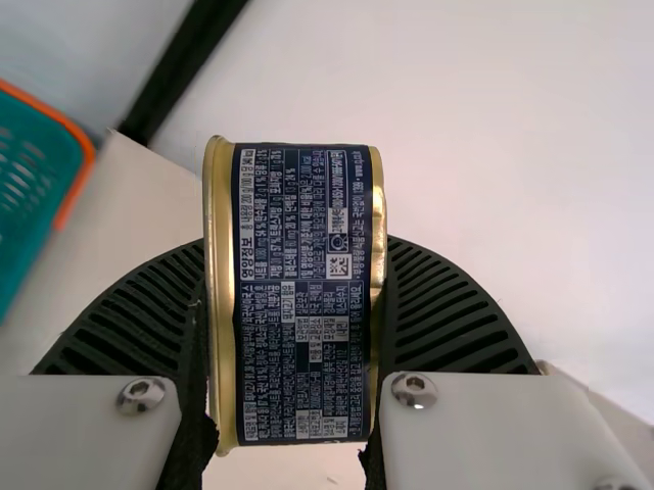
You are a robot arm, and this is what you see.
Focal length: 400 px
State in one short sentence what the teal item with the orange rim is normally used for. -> It is normally used for holding or carrying things.
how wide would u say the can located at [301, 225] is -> About 4.5 cm across.
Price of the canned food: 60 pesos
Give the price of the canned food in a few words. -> 60 pesos
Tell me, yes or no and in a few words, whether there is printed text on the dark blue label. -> Yes, there is printed text.
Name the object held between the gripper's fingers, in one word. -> Can
